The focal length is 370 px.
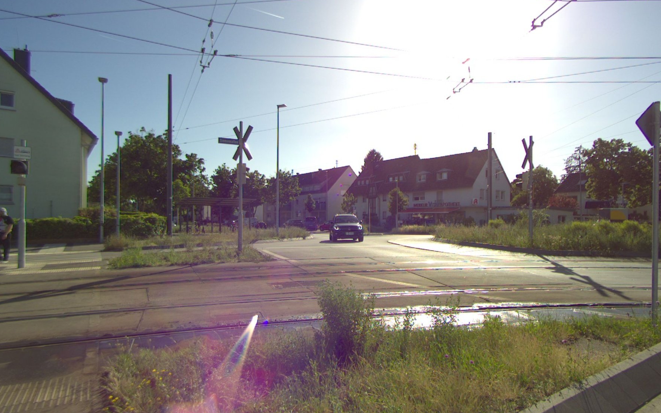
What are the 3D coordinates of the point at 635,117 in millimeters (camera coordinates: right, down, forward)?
(4094, -1145, 5045)

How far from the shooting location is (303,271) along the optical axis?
9.29m

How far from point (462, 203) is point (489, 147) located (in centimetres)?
960

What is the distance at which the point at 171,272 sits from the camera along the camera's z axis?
8981 millimetres

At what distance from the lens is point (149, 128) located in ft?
147

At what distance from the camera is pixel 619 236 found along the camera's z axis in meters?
14.4

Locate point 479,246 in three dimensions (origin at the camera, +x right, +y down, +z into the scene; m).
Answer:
(6.17, 1.61, 15.33)

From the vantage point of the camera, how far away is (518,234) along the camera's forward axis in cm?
1559

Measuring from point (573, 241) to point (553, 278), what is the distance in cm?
767

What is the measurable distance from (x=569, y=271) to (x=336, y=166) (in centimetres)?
6978

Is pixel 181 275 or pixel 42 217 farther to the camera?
pixel 42 217

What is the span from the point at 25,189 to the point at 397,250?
76.4ft

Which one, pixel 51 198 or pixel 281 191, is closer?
pixel 51 198

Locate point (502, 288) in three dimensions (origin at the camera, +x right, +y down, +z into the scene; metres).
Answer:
(3.45, 1.59, 7.44)

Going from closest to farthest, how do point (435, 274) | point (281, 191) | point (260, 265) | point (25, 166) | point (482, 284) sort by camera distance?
point (482, 284)
point (435, 274)
point (260, 265)
point (25, 166)
point (281, 191)

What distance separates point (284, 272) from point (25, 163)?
73.7 ft

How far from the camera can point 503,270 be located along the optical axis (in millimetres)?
9939

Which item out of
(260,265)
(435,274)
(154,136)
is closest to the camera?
(435,274)

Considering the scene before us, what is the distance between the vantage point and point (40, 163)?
75.6 ft

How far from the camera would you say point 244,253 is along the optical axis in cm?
1243

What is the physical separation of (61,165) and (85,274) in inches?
762

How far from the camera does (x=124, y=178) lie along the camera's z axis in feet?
145

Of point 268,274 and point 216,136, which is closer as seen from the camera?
point 268,274
